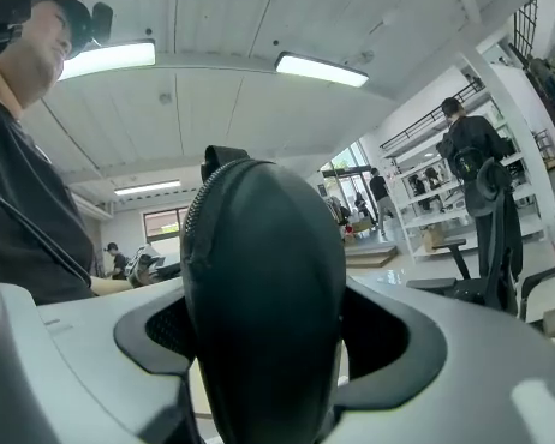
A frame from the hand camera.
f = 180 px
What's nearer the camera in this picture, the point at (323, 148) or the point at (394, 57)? point at (394, 57)
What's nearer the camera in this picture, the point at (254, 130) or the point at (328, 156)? point at (254, 130)
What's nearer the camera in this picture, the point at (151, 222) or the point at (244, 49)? point at (244, 49)
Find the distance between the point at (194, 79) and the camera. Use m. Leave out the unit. 1.42
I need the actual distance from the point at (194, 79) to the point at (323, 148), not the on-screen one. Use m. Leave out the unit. 3.47
